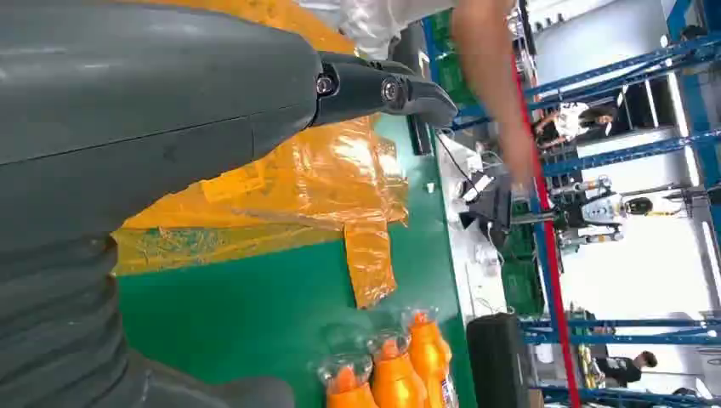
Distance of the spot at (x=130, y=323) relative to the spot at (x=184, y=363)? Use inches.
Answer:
1.8 inches
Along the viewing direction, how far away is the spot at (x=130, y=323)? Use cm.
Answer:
22.4 centimetres
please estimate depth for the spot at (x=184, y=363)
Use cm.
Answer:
24.7 centimetres
